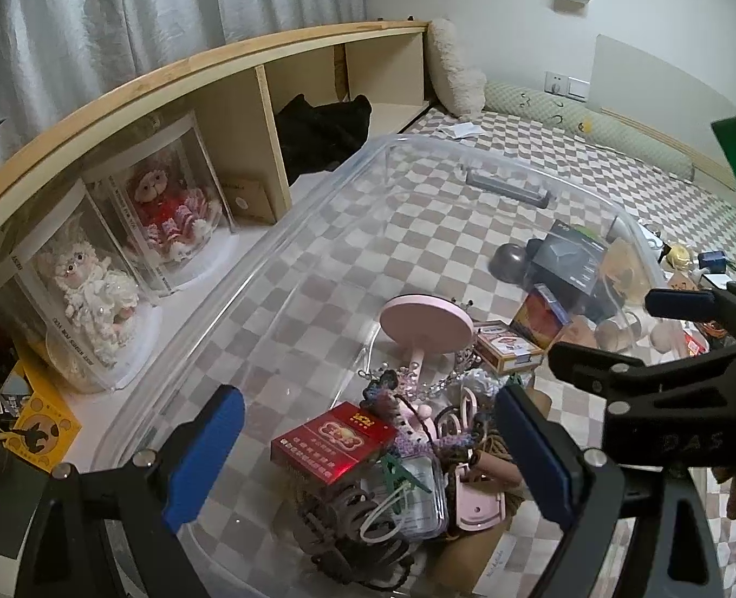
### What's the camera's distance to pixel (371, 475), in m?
Pixel (371, 475) has a depth from the camera of 0.232 m.

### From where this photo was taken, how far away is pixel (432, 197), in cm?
Pixel (432, 197) lies at roughly 33.2 cm from the camera.

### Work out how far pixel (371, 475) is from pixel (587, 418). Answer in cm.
A straight line from pixel (371, 475) to pixel (587, 418) would be 26.4 cm long.

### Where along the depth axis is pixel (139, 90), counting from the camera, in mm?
The range from the camera to pixel (139, 90) is 189 mm.

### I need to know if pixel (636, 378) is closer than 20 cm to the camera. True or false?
true

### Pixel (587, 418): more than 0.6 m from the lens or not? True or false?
false

